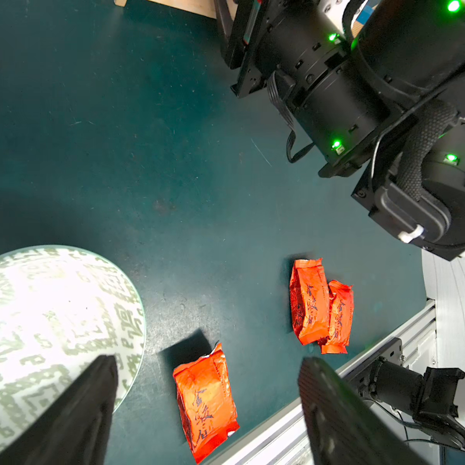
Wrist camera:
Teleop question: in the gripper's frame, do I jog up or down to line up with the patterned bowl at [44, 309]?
Down
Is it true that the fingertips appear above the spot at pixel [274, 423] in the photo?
Yes
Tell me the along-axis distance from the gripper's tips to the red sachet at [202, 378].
9.4cm
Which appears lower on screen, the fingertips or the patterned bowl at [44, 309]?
The fingertips
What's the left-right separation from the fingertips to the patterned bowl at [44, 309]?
Left: 11.8cm
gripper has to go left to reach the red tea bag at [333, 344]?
No
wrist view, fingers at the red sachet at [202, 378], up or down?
Down
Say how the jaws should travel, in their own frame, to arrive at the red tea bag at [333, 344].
Right: 17.3cm, down: 21.5cm, forward: 19.1cm
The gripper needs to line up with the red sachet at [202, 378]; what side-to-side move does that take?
Left: 0.7cm
